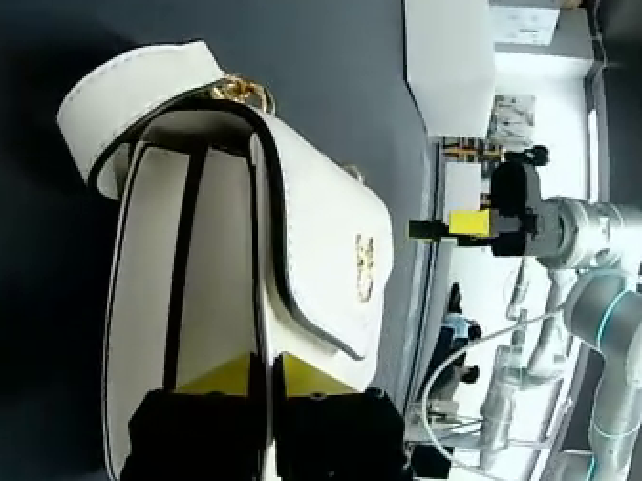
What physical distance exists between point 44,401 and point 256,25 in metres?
0.21

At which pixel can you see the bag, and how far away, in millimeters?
(314, 220), 124 millimeters

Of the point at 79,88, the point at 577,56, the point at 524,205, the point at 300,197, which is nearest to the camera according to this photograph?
the point at 79,88

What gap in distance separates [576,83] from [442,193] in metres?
4.98

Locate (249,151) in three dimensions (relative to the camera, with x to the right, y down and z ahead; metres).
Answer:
(-0.021, -0.026, 0.114)

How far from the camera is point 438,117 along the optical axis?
75.7cm

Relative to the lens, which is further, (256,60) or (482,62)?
(482,62)

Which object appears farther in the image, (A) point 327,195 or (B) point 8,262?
(A) point 327,195

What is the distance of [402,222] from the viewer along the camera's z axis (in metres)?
0.66

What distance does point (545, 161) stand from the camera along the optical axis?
15.052 feet

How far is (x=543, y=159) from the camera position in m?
4.63

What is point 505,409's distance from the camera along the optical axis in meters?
1.73

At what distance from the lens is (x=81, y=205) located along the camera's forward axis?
0.373 ft

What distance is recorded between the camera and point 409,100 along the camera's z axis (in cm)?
67.4

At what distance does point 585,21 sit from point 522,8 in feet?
4.24

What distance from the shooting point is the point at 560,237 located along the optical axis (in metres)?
0.45

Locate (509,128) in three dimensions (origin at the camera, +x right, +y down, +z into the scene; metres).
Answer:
(2.708, -1.513, 5.145)

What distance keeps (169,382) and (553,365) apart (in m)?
1.61

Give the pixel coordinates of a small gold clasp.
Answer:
[365,260]
